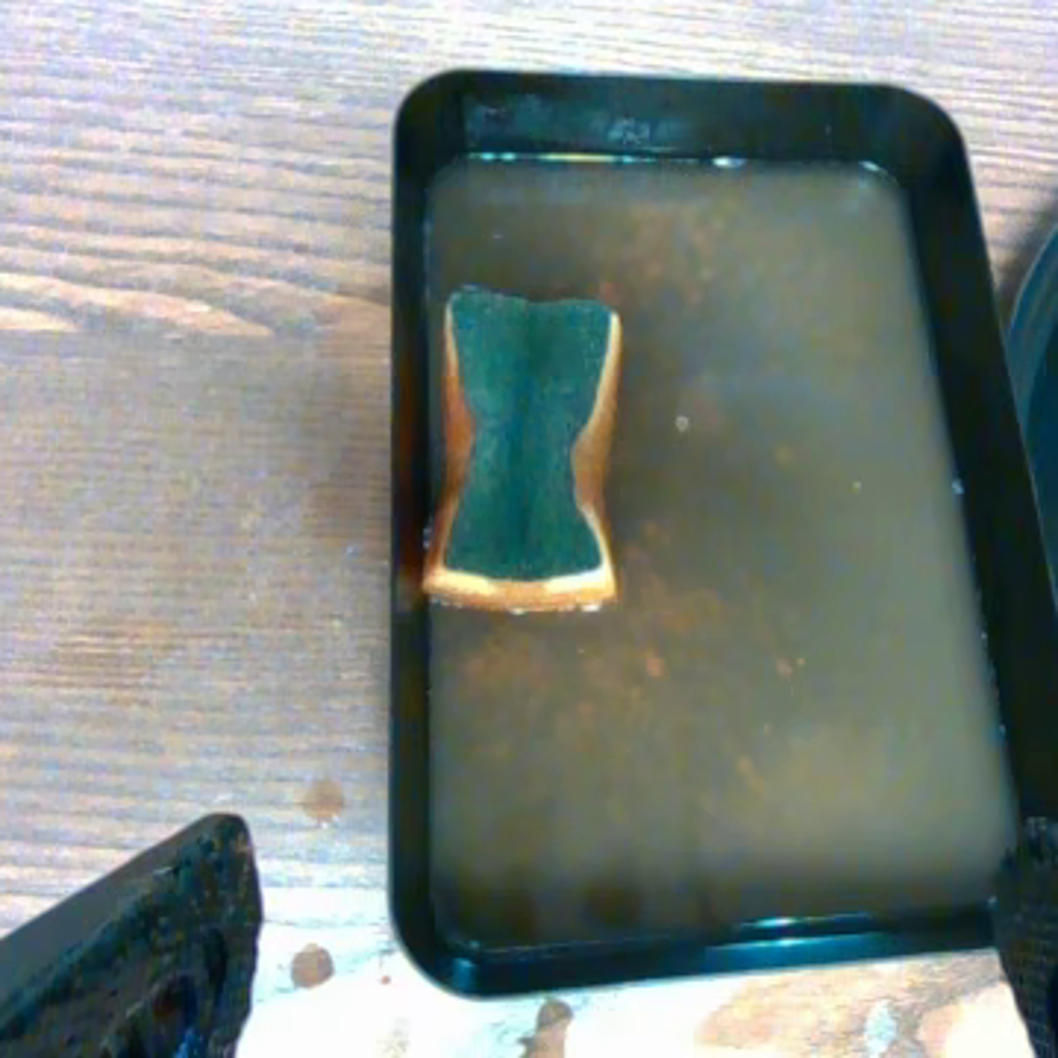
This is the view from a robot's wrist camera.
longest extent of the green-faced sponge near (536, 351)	9.2 cm
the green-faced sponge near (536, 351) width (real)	4.8 cm
